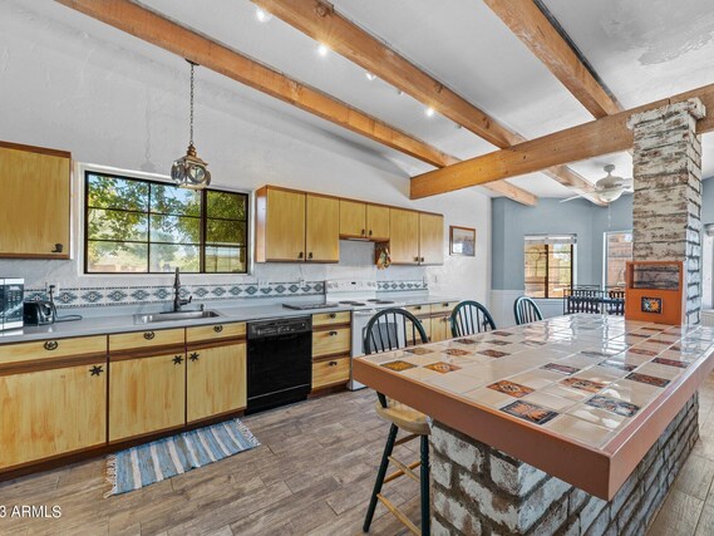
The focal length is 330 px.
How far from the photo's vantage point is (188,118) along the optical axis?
3.28 metres

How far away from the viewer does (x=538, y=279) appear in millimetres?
6227

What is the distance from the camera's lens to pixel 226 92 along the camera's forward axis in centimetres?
340

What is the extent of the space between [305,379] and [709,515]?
9.37 feet

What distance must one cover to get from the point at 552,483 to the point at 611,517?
64 centimetres

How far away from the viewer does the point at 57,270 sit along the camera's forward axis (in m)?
2.74

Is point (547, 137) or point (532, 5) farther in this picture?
point (547, 137)

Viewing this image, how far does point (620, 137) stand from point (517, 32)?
5.24 ft

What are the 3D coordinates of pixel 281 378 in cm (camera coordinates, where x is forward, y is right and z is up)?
(311, -68, -102)

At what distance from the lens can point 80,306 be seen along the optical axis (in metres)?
2.82

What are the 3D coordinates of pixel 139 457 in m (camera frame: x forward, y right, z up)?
(2.39, -1.50, -1.31)

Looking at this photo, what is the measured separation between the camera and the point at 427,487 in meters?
1.37

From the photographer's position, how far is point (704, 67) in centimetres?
236

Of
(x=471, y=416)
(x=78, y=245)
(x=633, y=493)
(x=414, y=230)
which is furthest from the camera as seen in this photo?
(x=414, y=230)

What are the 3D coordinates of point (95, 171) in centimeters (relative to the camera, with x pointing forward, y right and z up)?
(295, -221, 82)

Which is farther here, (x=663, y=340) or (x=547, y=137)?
(x=547, y=137)

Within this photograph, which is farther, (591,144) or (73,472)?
(591,144)

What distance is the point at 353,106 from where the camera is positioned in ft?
11.3

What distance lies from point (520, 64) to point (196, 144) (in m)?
2.95

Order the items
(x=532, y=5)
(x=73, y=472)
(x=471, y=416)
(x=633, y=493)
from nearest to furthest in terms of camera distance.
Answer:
(x=471, y=416)
(x=633, y=493)
(x=532, y=5)
(x=73, y=472)

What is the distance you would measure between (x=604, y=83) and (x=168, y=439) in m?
4.45

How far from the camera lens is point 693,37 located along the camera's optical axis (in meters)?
2.08

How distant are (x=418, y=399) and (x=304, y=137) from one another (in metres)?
3.56
